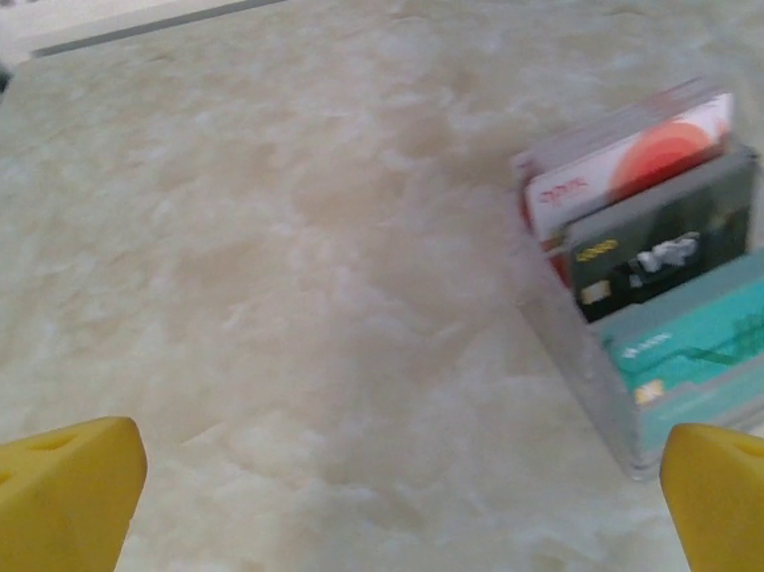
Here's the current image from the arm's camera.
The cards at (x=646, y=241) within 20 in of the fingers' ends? Yep.
